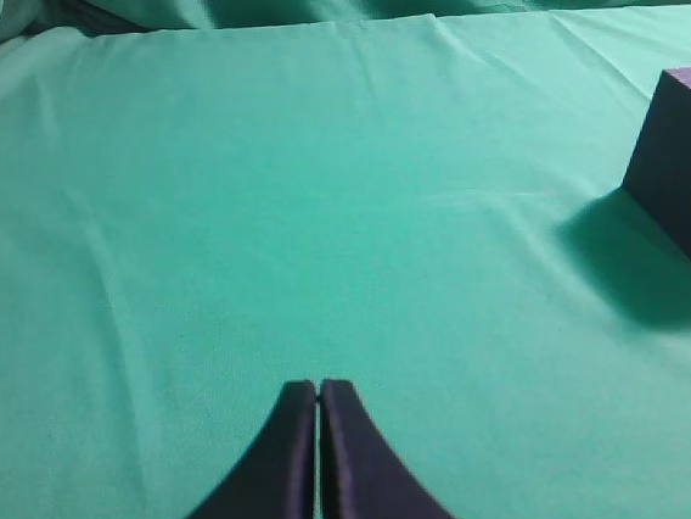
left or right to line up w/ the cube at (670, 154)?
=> right
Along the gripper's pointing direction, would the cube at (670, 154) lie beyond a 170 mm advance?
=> yes
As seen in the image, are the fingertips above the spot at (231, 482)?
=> yes
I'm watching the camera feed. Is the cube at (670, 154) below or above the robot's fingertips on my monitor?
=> above
